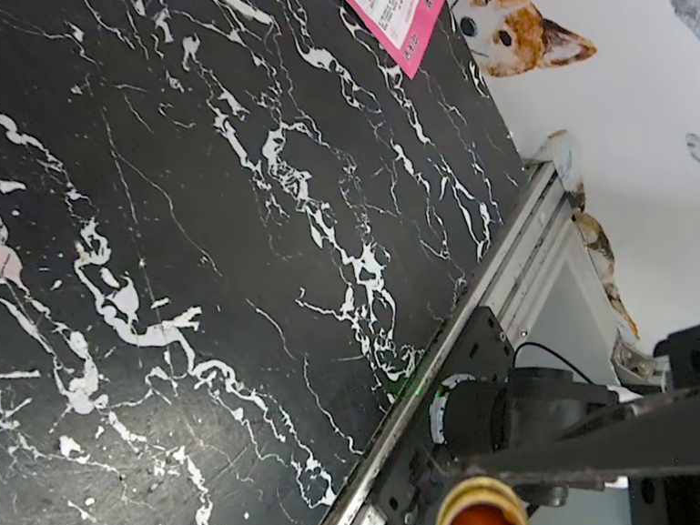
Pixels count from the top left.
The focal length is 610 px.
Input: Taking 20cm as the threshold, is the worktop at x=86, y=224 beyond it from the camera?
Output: Yes
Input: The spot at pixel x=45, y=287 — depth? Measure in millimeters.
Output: 342mm
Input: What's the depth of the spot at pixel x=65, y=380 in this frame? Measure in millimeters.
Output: 346mm
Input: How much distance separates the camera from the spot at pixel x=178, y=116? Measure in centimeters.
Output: 39.0cm
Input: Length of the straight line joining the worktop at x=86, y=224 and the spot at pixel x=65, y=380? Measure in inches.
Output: 3.0in
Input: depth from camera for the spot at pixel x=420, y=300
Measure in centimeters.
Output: 51.8cm
